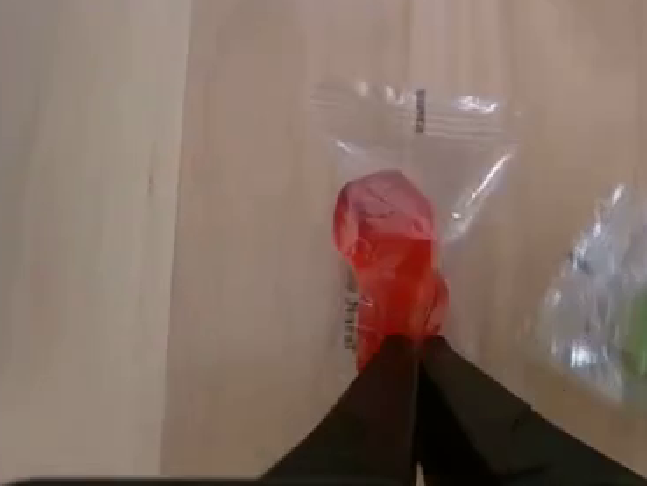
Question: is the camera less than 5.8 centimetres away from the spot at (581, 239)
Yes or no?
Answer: No

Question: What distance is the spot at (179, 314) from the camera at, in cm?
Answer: About 12 centimetres

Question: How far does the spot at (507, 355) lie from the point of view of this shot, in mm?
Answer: About 105 millimetres

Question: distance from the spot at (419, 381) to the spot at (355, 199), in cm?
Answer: About 4 centimetres

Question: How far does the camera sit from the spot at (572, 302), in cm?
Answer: About 10 centimetres

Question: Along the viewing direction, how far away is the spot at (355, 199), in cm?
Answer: About 11 centimetres

